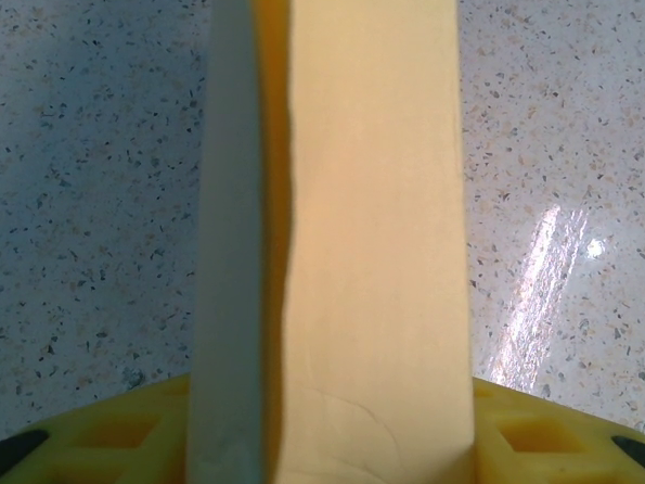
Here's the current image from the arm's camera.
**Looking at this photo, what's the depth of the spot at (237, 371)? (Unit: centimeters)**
~5.7 cm

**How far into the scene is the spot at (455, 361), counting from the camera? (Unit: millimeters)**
~61 mm

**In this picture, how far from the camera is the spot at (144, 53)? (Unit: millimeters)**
~176 mm

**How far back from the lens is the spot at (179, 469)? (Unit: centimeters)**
~6.1 cm

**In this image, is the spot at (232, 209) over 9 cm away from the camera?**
Nope

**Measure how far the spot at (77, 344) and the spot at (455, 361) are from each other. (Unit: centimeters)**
~14.6 cm

